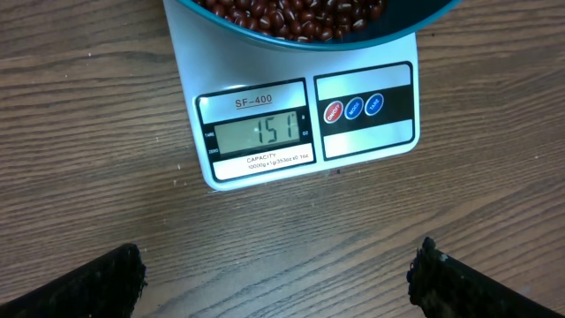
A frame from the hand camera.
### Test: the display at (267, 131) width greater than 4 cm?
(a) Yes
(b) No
(b) No

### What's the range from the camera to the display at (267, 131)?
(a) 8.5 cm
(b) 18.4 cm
(b) 18.4 cm

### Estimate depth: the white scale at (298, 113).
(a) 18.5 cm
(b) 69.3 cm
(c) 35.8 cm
(a) 18.5 cm

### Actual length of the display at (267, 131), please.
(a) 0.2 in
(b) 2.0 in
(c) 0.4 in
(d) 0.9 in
(b) 2.0 in

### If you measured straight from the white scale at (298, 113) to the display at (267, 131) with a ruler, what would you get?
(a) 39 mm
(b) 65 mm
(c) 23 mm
(c) 23 mm

